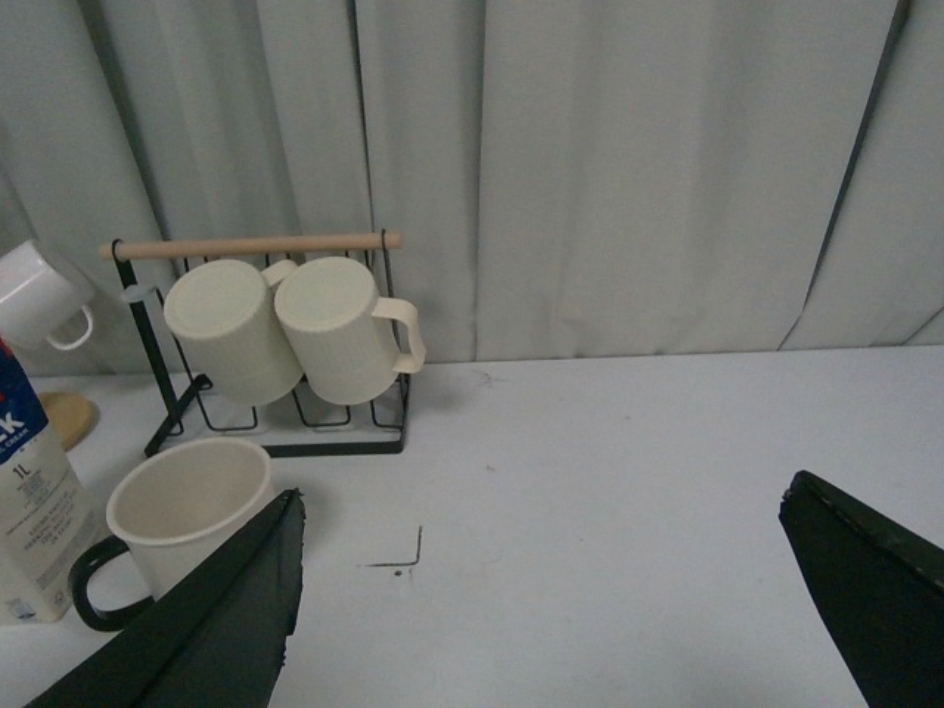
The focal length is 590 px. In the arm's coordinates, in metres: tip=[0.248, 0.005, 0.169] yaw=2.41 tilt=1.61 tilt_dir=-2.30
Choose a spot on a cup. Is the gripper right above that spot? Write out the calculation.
Cup: pixel (179, 516)
Spot straight below the gripper: below the picture
Gap right in the picture ≈ -0.216 m
Gap up in the picture ≈ 0.225 m
Picture right, in the arm's axes = (cos(yaw), sin(yaw)) = (cos(2.41), sin(2.41)) = (-0.744, 0.668)
Picture up, in the arm's axes = (-sin(yaw), cos(yaw)) = (-0.668, -0.744)
Move = gap right · picture right + gap up · picture up = -0.216 · (-0.744, 0.668) + 0.225 · (-0.668, -0.744) = (0.010, -0.312) m
Goal = tip + move = (0.248, 0.005) + (0.010, -0.312) = (0.258, -0.307) m
Length of the move = √(0.010² + (-0.312)²) = 0.312 m
Lined up (within 0.02 m)? 0.312 ≥ 0.02, so no
